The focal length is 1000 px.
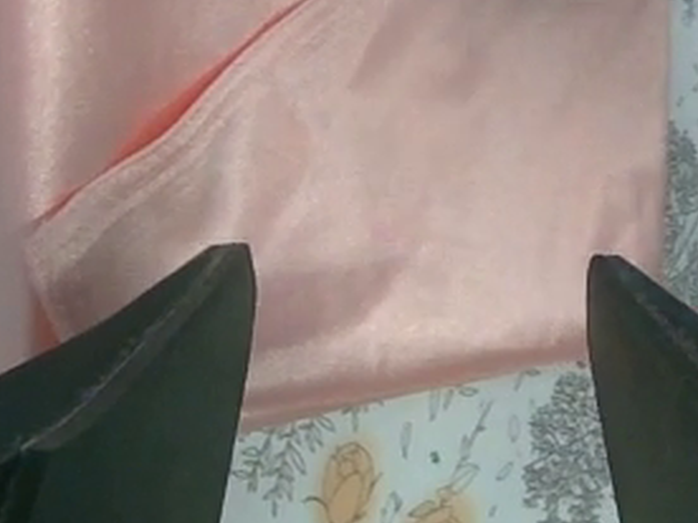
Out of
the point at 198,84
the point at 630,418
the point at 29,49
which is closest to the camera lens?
the point at 630,418

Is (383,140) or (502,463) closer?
(383,140)

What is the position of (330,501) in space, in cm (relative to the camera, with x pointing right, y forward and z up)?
(-0.4, 24.0, -5.6)

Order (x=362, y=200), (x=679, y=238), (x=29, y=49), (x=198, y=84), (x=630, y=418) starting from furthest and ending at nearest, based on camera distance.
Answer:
1. (x=679, y=238)
2. (x=362, y=200)
3. (x=198, y=84)
4. (x=29, y=49)
5. (x=630, y=418)

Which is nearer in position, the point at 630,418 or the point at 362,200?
the point at 630,418

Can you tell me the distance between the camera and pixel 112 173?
0.174 m

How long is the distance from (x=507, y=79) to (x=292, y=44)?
0.076m

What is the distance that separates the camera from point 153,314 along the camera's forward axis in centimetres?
11.7

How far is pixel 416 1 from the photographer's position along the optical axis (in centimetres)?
24.5

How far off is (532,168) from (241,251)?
0.140 m

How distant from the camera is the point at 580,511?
1.026ft

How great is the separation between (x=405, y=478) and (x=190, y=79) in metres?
0.119

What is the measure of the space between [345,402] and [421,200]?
0.177 ft

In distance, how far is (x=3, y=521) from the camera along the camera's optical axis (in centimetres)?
6.9

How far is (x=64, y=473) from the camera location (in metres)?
0.079

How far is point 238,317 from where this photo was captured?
0.144 m

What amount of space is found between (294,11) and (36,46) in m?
0.069

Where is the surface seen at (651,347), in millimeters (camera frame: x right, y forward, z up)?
(33, 106, -9)

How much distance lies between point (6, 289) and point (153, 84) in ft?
0.150

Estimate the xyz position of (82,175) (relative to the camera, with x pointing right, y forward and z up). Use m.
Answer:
(-0.045, 0.172, 0.015)

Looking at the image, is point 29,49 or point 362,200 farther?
point 362,200

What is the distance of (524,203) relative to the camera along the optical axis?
0.263 meters

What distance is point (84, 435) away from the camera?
0.084 metres
